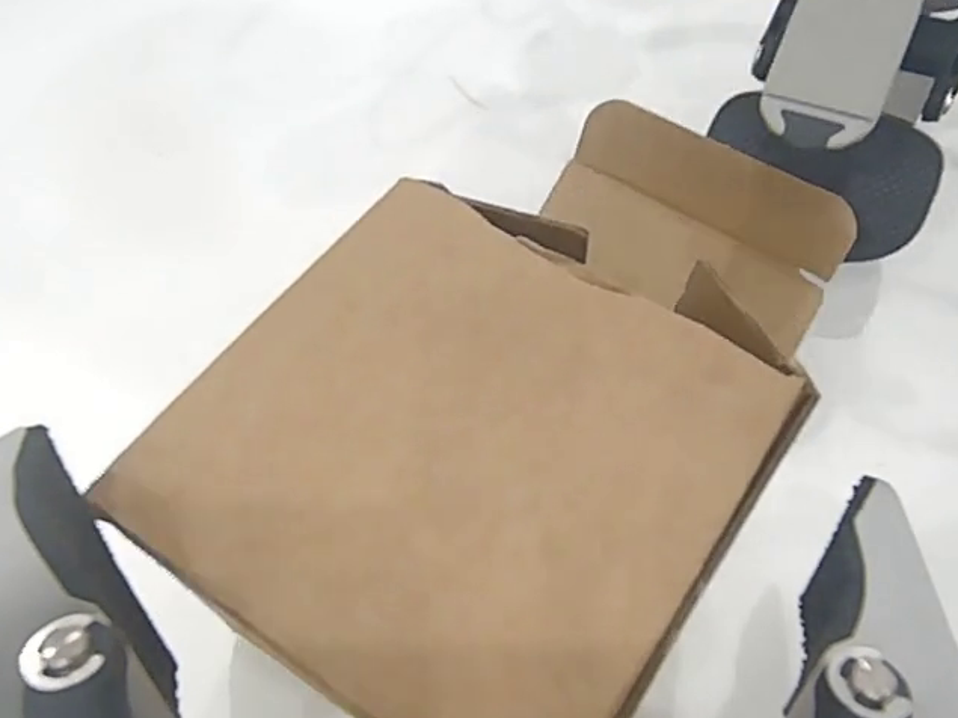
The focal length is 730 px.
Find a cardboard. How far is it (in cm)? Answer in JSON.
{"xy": [471, 468], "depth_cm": 10.5}
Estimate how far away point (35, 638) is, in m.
0.08
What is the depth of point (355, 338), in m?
0.12
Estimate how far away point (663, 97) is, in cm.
26.6
